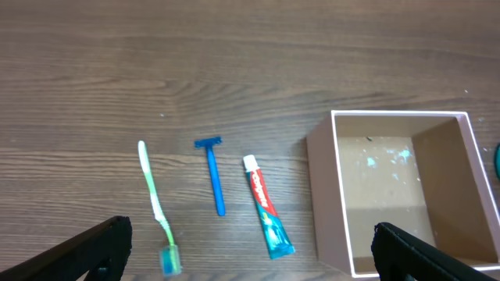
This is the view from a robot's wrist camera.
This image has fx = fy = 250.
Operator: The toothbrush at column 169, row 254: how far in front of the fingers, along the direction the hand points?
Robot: Estimated 158mm.
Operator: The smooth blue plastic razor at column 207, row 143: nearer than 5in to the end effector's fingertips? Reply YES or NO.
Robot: NO.
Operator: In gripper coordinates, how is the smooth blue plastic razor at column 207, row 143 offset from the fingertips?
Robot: It's 64mm left, 97mm down and 266mm forward.
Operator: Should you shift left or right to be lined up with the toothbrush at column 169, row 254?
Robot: Left, judging by the image.
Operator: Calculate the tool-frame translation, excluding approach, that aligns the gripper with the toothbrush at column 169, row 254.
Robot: It's 105mm left and 203mm down in the gripper's frame.
